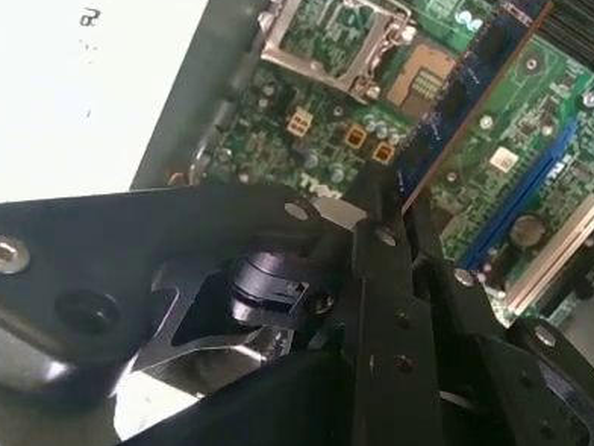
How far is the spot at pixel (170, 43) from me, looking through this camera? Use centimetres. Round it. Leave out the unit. 18
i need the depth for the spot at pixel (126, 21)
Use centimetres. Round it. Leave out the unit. 18
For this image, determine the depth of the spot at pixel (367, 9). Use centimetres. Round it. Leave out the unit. 30
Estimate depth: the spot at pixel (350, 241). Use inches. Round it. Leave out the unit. 5
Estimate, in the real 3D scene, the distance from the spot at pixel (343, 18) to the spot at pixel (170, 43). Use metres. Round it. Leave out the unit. 0.15
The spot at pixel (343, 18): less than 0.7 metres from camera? Yes.
